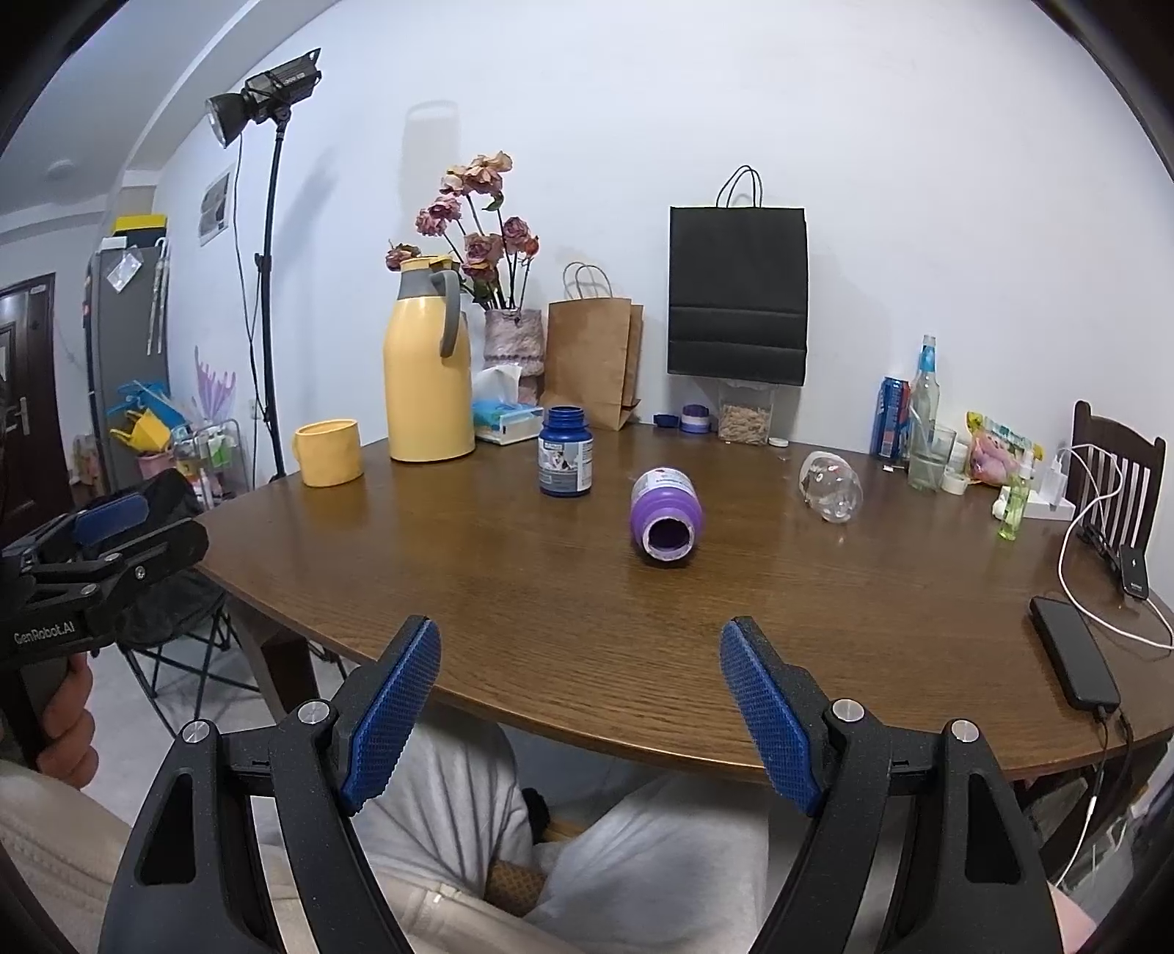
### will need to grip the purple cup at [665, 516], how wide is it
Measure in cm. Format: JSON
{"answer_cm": 6.2}

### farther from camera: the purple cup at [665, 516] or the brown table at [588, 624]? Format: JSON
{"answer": "purple cup"}

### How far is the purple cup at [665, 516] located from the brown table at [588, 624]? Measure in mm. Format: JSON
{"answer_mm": 108}

